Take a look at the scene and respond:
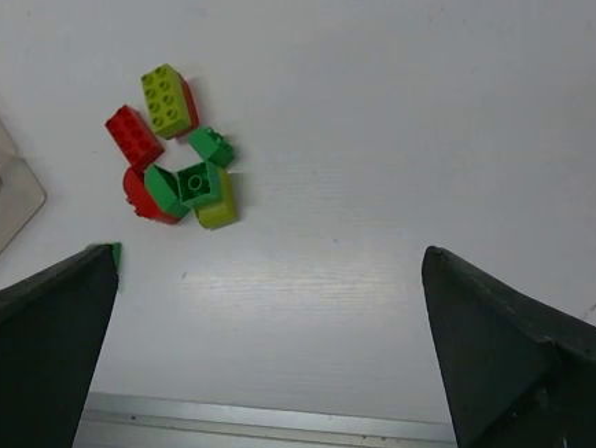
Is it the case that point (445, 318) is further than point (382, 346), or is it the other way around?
point (382, 346)

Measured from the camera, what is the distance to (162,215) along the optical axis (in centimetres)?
48.4

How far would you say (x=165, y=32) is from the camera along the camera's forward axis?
1.824 feet

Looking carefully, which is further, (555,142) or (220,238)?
(220,238)

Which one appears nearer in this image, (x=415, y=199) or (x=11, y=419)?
(x=11, y=419)

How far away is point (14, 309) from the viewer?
0.098 metres

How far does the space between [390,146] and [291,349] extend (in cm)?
18.5

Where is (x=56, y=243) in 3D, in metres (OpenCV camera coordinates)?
(-0.251, 0.020, 0.557)

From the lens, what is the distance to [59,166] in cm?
57.5

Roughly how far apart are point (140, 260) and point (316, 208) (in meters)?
0.182

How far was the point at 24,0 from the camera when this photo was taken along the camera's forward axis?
2.130ft

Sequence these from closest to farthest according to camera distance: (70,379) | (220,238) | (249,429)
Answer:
(70,379) → (249,429) → (220,238)

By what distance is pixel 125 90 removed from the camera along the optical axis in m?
0.561

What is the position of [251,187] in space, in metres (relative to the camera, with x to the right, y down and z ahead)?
(-0.041, -0.033, 0.485)

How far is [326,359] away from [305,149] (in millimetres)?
177

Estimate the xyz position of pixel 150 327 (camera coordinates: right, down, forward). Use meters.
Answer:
(-0.136, 0.095, 0.498)

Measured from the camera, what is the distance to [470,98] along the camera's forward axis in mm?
428

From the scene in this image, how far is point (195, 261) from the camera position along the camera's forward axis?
0.492 meters

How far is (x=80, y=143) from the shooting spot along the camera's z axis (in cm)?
57.0

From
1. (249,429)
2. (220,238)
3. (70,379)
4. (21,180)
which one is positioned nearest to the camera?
(70,379)

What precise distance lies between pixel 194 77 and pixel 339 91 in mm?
156

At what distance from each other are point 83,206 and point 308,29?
0.290 metres

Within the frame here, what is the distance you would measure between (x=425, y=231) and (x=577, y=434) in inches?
14.06
